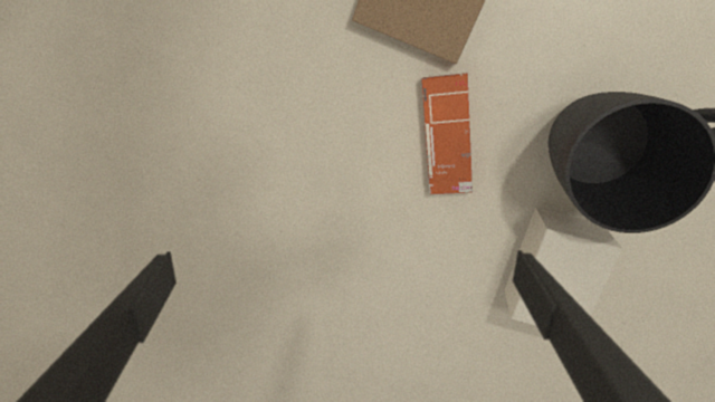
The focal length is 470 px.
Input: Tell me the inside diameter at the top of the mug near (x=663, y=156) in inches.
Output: 3.1 in
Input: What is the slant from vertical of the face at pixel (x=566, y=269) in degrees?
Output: 90 deg
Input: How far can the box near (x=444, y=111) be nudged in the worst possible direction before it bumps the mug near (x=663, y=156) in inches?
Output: 2.2 in
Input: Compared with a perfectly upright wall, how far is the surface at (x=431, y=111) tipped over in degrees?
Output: 90 deg
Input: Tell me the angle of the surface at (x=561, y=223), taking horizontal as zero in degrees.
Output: 90 deg
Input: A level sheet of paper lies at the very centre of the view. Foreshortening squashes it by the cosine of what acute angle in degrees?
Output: 22 deg
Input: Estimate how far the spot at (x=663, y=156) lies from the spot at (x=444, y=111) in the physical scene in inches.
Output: 6.1 in
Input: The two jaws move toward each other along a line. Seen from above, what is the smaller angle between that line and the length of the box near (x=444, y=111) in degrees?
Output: 83 deg
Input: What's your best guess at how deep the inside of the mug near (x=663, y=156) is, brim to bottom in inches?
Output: 3.2 in
